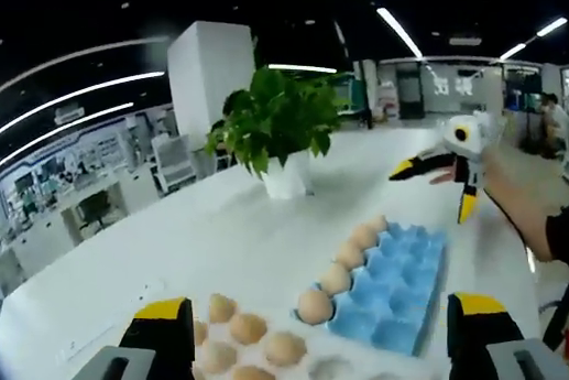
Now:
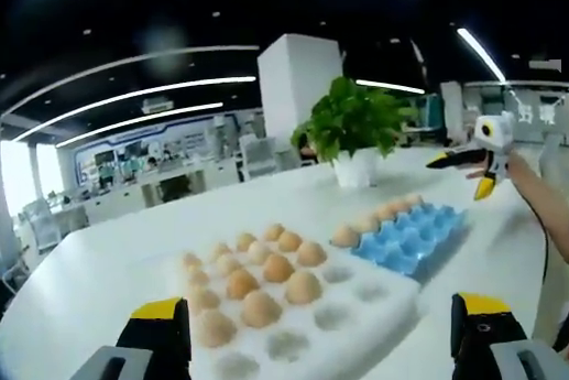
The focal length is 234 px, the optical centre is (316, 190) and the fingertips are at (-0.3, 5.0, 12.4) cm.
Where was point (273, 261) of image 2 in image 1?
[238, 374]
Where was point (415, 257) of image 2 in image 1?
[410, 319]
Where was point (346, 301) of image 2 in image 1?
out of view
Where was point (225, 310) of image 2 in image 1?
out of view
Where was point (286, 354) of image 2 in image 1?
out of view
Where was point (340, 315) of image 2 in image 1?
out of view
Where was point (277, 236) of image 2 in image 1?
[226, 318]
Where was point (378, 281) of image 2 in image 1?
[383, 372]
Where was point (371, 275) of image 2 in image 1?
[372, 364]
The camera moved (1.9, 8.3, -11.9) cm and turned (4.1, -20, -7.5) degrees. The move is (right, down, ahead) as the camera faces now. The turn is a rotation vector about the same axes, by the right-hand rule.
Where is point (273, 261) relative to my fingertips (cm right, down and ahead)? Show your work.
Same point in image 1: (238, 374)
Lens distortion: too large to triangulate
Depth ≈ 27.2 cm
Right of the camera ≈ -5.2 cm
Down from the camera ≈ 8.6 cm
From the fingertips = (right, down, depth) - fingertips = (-5.2, 8.6, 27.2) - (-0.3, 5.0, 12.4) = (-4.9, 3.6, 14.8) cm
If I closed now, would that point be between the fingertips? no
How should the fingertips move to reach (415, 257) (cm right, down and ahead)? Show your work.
Same point in image 1: (410, 319)
Lens distortion: too large to triangulate
Depth ≈ 27.3 cm
Right of the camera ≈ 12.8 cm
Down from the camera ≈ 8.5 cm
From the fingertips = (right, down, depth) - fingertips = (12.8, 8.5, 27.3) - (-0.3, 5.0, 12.4) = (13.1, 3.5, 14.9) cm
If I closed now, would that point be between the fingertips? no
